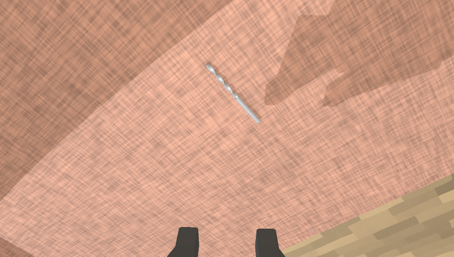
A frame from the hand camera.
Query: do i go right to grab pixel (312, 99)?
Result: Yes
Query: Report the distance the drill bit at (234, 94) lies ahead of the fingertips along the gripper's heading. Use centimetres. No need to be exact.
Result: 8 cm
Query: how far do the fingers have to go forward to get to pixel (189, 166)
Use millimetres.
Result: 79 mm
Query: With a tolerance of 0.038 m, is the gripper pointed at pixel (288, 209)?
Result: No
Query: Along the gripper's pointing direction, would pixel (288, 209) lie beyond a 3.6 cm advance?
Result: Yes
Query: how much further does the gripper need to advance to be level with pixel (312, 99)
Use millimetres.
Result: 78 mm
